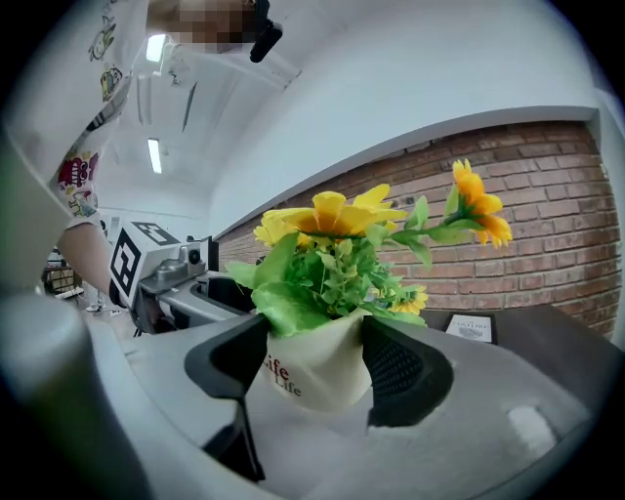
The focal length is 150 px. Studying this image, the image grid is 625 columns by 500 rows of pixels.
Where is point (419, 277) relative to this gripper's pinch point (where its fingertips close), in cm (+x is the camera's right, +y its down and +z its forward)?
(42.5, 7.7, 38.9)

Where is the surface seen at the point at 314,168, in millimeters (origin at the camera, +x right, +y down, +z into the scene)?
(13, -413, 747)

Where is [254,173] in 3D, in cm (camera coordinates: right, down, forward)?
(-58.5, -71.9, 134.7)

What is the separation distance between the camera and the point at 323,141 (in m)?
0.708

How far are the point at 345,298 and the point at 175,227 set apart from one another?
433.7cm

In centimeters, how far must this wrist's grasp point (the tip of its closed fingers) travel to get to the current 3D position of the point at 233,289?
12.5

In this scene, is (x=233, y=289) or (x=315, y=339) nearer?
(x=315, y=339)

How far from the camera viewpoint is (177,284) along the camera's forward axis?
4.61 inches

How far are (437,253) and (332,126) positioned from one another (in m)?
0.787

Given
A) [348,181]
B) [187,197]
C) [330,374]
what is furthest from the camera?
[187,197]

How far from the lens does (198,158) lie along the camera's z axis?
93.39 inches

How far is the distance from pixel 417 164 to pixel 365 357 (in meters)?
0.718

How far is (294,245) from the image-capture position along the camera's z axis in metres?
0.100

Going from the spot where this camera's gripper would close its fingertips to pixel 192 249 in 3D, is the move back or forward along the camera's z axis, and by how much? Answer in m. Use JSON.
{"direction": "forward", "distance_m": 0.042}

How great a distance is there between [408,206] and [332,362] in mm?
643

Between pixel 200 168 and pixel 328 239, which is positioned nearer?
pixel 328 239

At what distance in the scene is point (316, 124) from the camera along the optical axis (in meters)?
0.752

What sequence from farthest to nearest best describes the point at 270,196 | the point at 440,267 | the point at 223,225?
the point at 223,225 → the point at 270,196 → the point at 440,267

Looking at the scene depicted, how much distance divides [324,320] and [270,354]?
0.045 meters

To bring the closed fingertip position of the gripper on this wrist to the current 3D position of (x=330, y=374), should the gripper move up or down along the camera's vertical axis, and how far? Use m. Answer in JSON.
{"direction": "down", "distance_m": 0.029}

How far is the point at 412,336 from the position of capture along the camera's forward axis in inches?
2.03

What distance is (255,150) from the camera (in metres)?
1.392

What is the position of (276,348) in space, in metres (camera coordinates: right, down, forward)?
(-0.023, 0.067, 0.083)

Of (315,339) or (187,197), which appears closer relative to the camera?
(315,339)

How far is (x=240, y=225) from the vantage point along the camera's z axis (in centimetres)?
183.6

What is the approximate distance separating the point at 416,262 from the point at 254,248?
4.785 ft

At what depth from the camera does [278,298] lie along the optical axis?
0.298 feet
